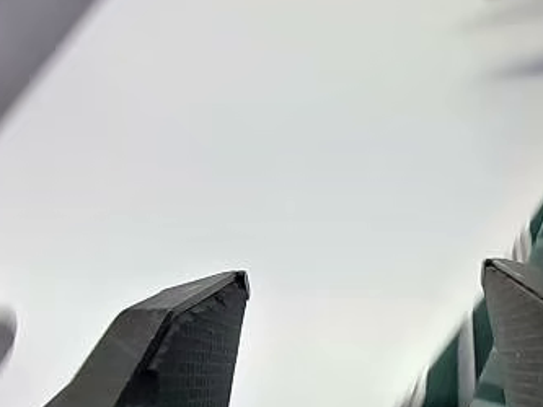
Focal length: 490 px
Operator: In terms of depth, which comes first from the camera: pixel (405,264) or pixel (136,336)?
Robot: It's pixel (136,336).
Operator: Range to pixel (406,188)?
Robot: Approximately 252 millimetres.
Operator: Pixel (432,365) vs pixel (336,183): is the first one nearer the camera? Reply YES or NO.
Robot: YES
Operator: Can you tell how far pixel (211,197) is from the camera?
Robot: 307 millimetres or so.
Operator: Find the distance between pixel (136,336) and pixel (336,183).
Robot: It comes to 214 millimetres.
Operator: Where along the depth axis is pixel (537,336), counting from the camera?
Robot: Its depth is about 68 millimetres.
